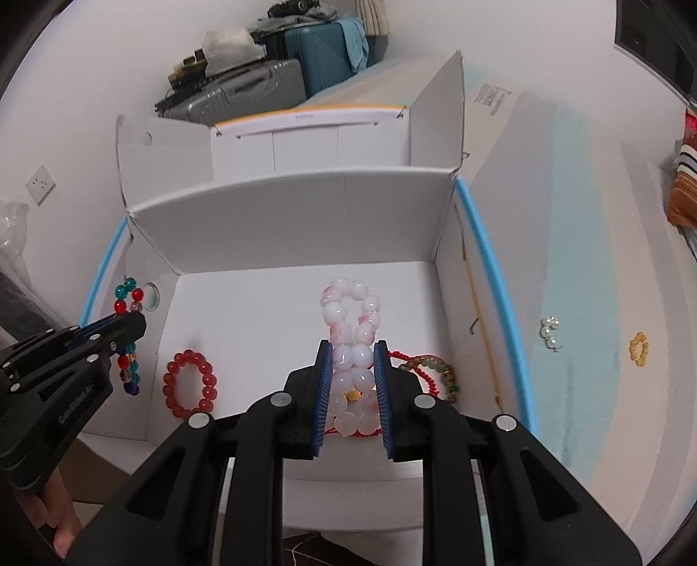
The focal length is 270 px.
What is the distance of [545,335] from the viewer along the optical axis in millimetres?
233

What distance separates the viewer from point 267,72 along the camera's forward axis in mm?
576

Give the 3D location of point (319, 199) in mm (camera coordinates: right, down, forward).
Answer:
(-31, -72, 220)

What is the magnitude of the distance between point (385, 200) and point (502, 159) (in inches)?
15.41

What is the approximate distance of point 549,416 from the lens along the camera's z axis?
0.617ft

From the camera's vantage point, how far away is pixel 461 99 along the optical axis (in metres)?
0.17

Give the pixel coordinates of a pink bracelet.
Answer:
(350, 331)

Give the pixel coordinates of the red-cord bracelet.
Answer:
[431,370]

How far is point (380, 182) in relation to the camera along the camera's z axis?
0.674 feet

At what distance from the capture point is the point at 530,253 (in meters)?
0.30

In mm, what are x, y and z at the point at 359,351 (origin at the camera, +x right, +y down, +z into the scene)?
(1, 29, 114)

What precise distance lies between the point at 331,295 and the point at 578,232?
0.43 metres

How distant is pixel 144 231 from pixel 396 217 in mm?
274

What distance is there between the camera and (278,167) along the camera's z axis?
399 millimetres

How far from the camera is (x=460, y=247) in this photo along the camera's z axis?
0.20 meters

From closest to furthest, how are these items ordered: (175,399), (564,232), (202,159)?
1. (175,399)
2. (564,232)
3. (202,159)

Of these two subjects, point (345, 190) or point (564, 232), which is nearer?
point (345, 190)

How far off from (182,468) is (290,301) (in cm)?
23.4

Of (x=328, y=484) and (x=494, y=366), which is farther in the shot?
(x=328, y=484)
